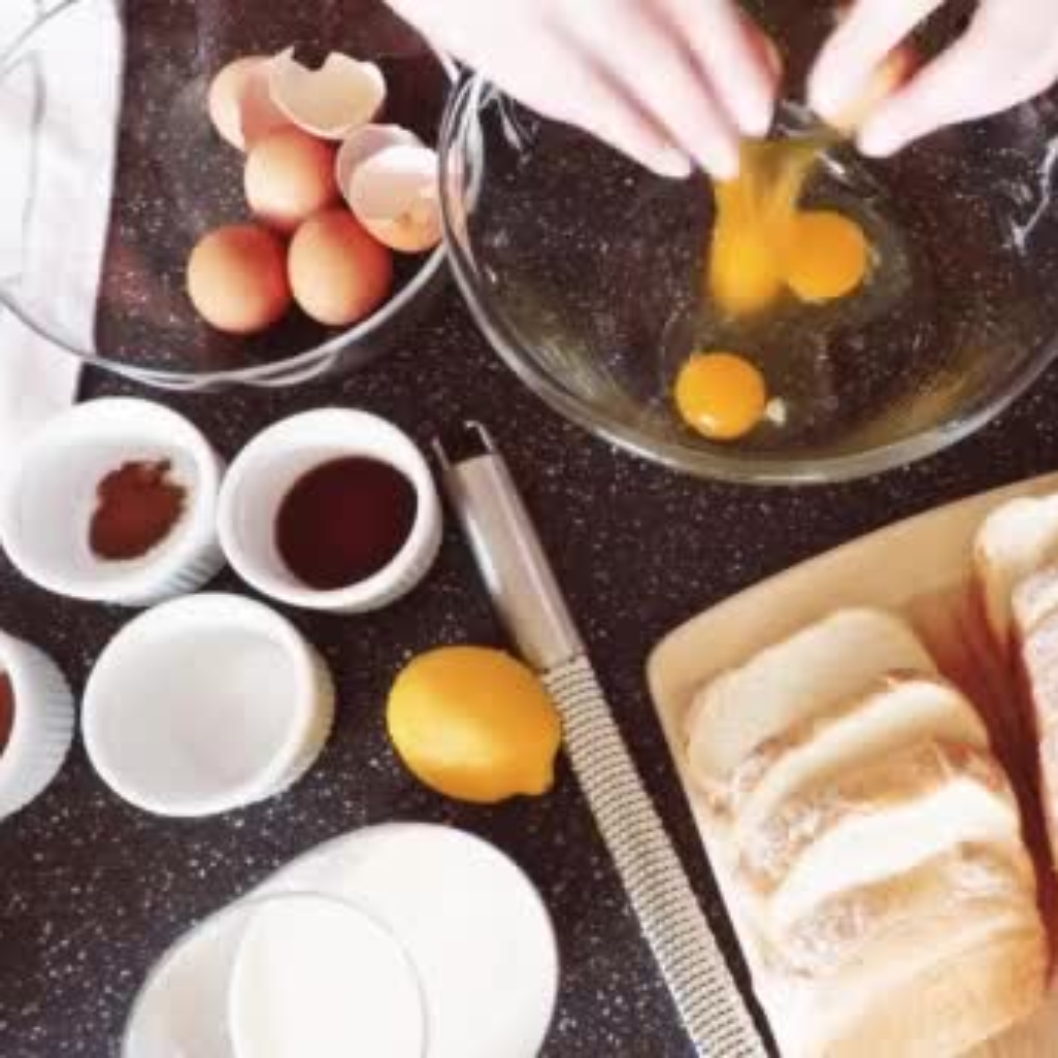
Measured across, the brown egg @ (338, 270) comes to 4.3 cm.
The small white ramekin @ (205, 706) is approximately 9.5 cm in width.
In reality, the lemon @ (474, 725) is 5.6 cm wide.
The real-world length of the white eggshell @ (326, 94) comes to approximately 4.6 cm.
